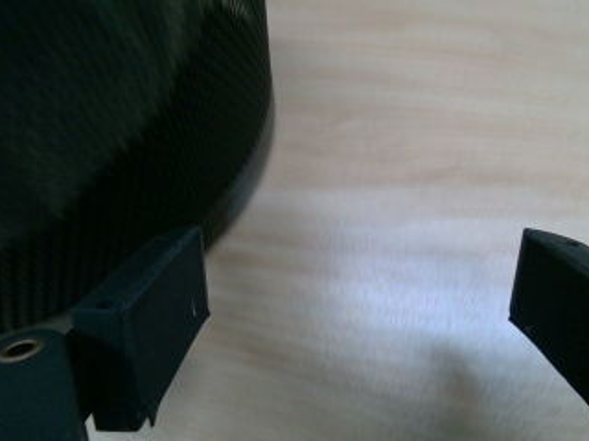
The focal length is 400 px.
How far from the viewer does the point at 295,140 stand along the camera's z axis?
0.17m

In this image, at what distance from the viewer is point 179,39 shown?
9.7 centimetres

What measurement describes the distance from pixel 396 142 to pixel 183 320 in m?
0.11

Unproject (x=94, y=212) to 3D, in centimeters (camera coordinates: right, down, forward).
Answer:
(-4.9, -0.2, 10.2)

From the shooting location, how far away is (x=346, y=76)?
0.19 metres

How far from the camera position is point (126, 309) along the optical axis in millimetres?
64

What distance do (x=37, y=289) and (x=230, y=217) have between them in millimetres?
62

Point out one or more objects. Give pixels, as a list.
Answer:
- mesh wall (72, 138)

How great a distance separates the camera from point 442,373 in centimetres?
11.4

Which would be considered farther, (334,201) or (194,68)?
(334,201)

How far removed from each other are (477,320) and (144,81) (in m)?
0.12

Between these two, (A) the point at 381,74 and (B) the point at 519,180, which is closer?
(B) the point at 519,180

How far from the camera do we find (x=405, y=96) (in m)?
0.18

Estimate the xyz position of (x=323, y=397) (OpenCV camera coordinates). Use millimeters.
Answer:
(8, 51, 114)

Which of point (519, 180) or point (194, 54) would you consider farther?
point (519, 180)

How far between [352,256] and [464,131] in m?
0.08

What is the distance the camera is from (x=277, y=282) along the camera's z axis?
0.441ft

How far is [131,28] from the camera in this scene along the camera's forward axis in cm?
8.7
